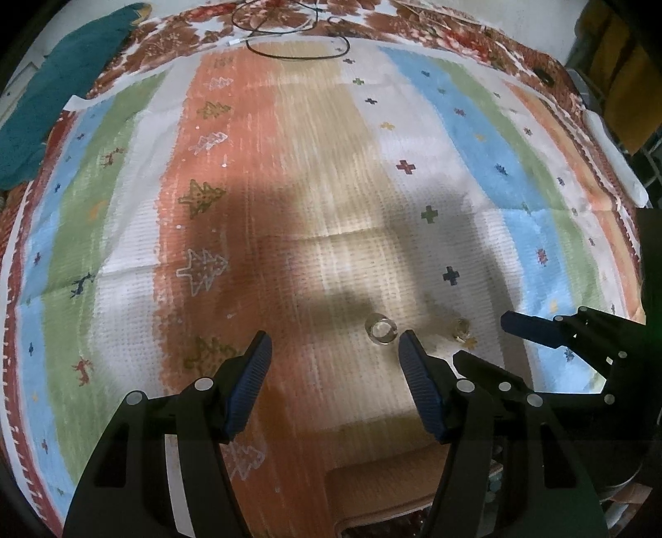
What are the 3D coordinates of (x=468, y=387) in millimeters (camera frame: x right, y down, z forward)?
(46, 39, 73)

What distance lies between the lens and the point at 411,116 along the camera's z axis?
0.257 m

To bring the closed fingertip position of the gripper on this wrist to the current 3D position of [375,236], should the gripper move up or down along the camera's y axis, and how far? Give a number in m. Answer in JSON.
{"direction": "up", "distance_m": 0.063}

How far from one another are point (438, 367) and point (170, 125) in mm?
335

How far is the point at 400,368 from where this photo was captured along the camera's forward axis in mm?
166

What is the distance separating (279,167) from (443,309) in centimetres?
18.1

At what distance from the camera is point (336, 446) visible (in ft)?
0.468

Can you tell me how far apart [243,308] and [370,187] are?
0.143 m

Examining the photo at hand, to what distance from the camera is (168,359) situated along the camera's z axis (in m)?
0.142

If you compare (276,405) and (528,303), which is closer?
(276,405)

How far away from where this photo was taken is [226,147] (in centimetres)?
20.9

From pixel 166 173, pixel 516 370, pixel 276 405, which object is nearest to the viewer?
pixel 276 405

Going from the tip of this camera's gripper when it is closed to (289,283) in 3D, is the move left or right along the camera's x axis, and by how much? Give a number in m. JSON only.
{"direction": "left", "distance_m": 0.032}

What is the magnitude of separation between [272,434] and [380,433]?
73mm

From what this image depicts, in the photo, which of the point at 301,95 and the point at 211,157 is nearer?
the point at 211,157

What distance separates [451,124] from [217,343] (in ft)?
1.153

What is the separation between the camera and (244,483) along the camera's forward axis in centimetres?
11.6

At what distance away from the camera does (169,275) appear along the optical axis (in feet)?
0.535

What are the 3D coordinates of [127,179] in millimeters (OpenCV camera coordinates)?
(-217, -98, 186)

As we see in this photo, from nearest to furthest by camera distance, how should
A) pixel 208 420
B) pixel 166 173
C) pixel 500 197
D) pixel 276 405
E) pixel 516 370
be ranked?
pixel 208 420 < pixel 276 405 < pixel 516 370 < pixel 166 173 < pixel 500 197

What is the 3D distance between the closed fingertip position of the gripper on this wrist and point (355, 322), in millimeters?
45

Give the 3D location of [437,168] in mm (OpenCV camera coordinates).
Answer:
(105, -107, 230)

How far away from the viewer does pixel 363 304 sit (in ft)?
0.585

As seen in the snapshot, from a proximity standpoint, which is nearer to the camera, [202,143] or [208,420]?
[208,420]

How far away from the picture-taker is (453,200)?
0.710 feet

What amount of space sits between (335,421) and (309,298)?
8.7 centimetres

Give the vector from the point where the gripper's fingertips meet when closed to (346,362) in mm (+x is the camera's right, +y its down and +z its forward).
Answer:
(8, 25, 33)
